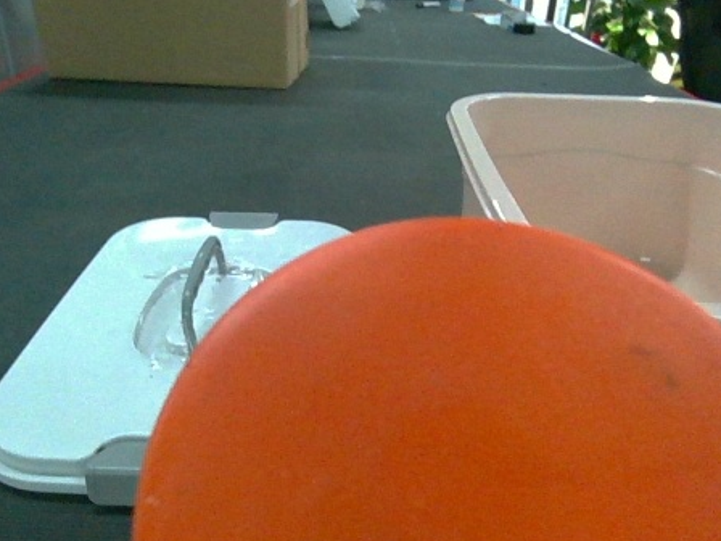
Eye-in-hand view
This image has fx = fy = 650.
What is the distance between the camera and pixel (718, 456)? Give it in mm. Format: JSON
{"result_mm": 66}
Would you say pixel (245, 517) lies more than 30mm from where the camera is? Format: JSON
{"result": true}
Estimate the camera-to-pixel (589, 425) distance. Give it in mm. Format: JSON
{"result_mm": 67}
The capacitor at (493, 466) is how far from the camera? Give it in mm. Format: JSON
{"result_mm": 65}
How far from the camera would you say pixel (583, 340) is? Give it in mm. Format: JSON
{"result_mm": 73}
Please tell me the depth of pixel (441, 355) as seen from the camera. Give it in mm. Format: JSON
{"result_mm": 71}
